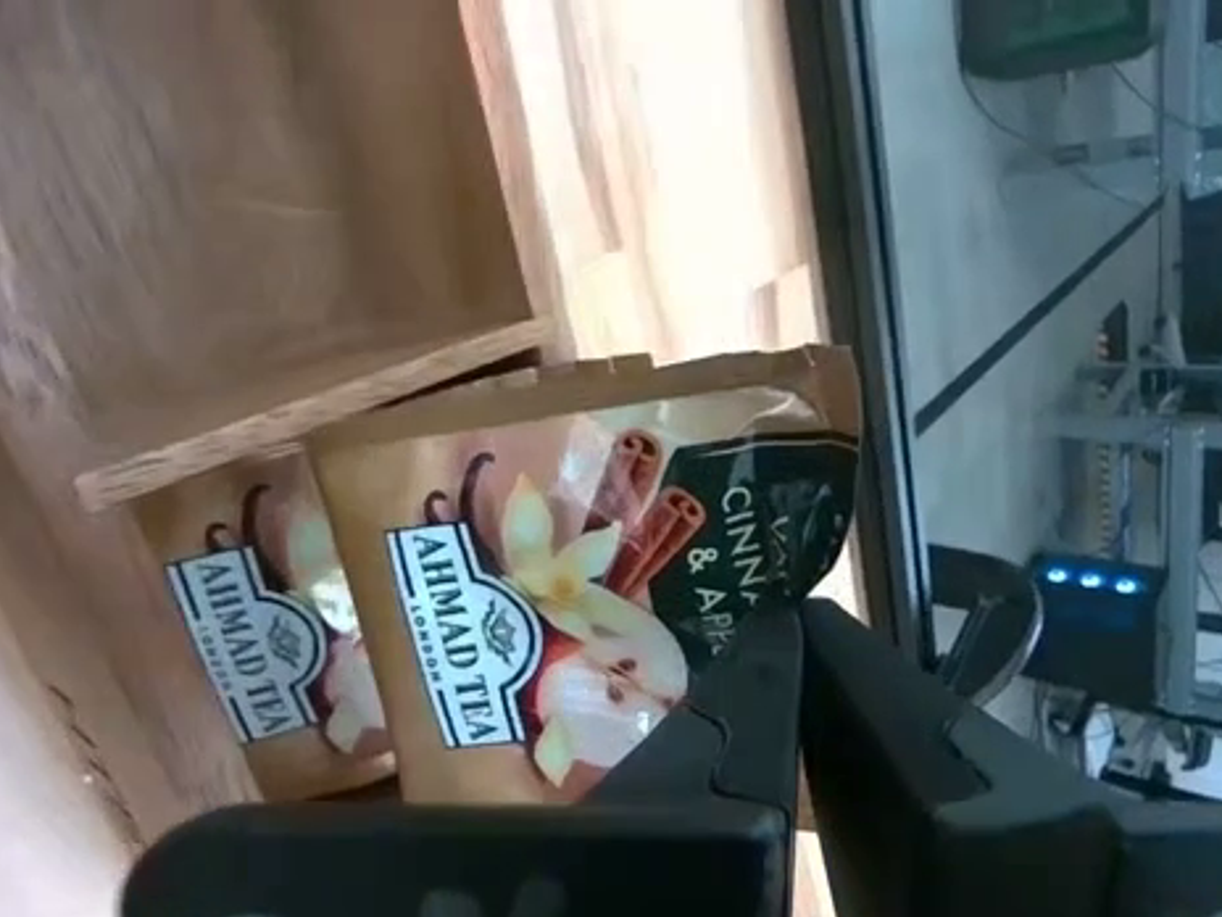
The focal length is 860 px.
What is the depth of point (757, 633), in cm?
9.2
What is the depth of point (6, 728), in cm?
12.9
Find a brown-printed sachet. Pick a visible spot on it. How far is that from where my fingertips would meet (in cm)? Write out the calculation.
Where the fingertips would meet: pixel (798, 625), depth: about 10.9 cm
Brown-printed sachet: pixel (580, 515), depth: about 10.9 cm
Ahead = object depth - fingertip depth = 10.9 - 10.9 = 0.0 cm
Right of the fingertips: about -2.8 cm
Down from the fingertips: about -1.4 cm
Straight-line distance = sqrt(ahead^2 + right^2 + down^2) = sqrt(0.0^2 + (-2.8)^2 + (-1.4)^2) = 3.1 cm
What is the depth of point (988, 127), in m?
2.60
